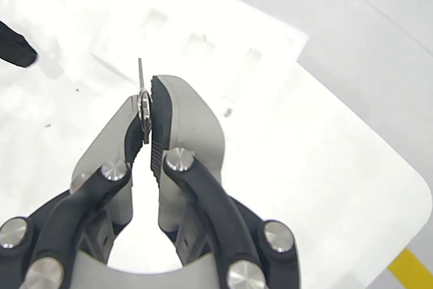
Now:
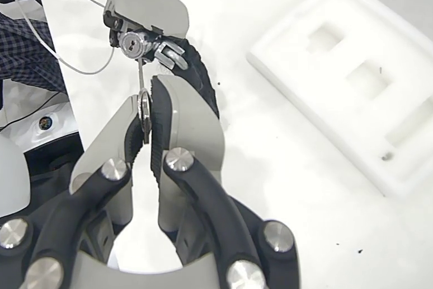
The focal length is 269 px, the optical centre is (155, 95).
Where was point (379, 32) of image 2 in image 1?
[198, 4]
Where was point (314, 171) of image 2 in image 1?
hidden
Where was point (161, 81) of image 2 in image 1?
on the gripper
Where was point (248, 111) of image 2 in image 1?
[110, 107]
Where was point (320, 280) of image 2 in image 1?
hidden
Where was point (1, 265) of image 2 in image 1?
on the gripper
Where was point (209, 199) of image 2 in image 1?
on the gripper
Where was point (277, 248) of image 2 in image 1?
on the gripper
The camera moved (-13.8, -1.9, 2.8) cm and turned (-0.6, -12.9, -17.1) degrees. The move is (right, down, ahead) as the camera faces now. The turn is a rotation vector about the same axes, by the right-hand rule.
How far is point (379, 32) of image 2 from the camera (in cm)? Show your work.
Match in image 1: (198, 4)
Lens distortion: too large to triangulate
Estimated depth ≈ 40.3 cm
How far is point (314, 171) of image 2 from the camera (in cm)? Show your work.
Match in image 1: hidden, so can't triangulate
Estimated depth ≈ 41.3 cm
